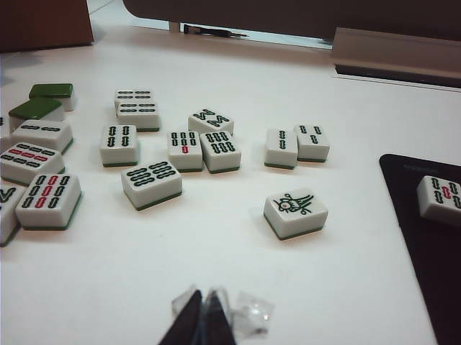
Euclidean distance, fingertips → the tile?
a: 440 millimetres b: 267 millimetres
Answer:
b: 267 millimetres
